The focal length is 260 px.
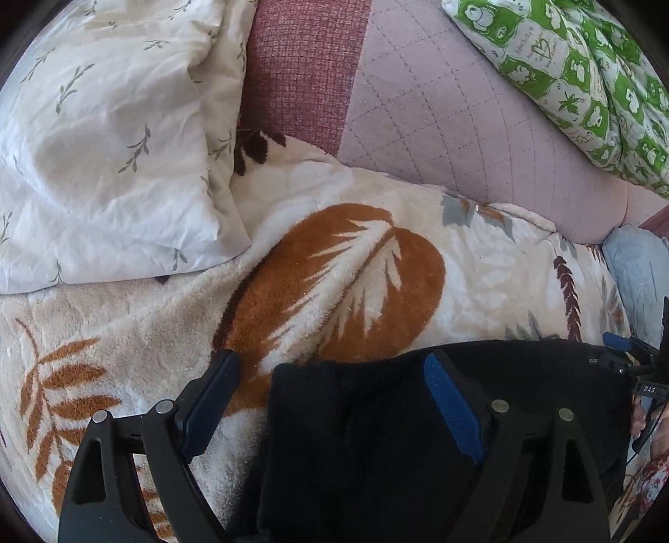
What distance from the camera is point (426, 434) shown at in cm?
10.4

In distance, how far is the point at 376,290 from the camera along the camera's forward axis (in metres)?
0.147

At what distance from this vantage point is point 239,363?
107 mm

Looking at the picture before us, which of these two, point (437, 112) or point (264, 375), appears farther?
point (437, 112)

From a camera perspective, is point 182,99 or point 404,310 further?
point 404,310

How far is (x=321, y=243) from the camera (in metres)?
0.148

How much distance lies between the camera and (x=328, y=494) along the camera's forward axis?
0.077 metres

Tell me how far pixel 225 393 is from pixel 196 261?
65 millimetres

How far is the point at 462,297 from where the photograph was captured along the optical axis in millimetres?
161

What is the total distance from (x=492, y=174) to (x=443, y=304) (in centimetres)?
16.3

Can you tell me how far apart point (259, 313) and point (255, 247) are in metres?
0.038

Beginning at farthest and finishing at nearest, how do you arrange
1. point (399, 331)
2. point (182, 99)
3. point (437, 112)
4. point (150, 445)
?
point (437, 112) > point (399, 331) > point (182, 99) > point (150, 445)

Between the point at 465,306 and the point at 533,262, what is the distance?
13.8cm

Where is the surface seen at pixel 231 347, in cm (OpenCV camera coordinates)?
(-4.8, 3.1, 11.2)

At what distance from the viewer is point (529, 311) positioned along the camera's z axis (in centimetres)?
17.7

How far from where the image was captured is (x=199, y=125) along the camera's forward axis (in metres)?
0.102

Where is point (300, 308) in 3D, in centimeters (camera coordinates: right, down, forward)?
(-1.6, 1.3, 12.6)

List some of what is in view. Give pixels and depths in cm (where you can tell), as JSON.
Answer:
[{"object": "leaf-print fleece blanket", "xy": [343, 284], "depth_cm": 13.9}, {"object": "green patterned quilt", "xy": [586, 75]}, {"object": "white leaf-print pillow", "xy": [105, 146]}]
